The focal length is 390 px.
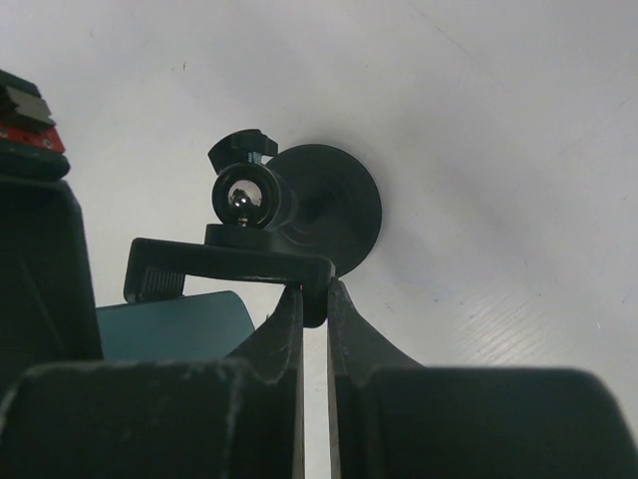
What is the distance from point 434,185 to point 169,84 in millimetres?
273

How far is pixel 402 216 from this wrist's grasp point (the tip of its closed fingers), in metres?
0.178

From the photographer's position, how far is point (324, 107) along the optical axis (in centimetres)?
33.0

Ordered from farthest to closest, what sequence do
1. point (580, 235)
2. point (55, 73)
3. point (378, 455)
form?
point (55, 73) → point (580, 235) → point (378, 455)

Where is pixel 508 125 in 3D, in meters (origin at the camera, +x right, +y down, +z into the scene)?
(0.140, -0.088, 0.286)

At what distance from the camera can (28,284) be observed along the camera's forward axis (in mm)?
83

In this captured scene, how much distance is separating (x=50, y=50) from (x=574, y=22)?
0.511 metres

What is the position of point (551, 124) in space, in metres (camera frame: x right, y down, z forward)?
(0.166, -0.087, 0.277)

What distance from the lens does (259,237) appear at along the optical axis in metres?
0.141

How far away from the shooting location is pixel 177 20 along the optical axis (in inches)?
14.85

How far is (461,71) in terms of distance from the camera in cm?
29.6

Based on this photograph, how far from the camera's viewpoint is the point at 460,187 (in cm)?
29.6

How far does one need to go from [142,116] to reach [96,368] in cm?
41.5

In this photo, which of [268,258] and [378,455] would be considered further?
[268,258]

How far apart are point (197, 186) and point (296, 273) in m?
0.268

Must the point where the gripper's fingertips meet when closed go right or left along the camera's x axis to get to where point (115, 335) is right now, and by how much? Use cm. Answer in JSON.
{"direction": "left", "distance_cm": 5.8}

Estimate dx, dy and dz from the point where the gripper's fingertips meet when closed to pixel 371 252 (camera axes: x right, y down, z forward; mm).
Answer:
(43, -11, 168)

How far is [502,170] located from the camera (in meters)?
0.287

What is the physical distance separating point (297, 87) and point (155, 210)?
0.601ft

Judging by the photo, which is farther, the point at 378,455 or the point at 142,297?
the point at 142,297

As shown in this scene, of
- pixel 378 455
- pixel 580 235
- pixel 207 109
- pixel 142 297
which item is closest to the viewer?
pixel 378 455

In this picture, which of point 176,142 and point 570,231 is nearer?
point 570,231

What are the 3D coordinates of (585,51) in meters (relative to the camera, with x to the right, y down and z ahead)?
(0.186, -0.136, 0.270)

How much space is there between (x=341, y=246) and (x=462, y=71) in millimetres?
164

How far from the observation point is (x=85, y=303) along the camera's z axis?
8.8 cm

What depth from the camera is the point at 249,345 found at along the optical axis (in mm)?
88

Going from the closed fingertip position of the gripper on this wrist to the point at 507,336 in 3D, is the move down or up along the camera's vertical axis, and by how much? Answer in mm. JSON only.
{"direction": "down", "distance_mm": 50}
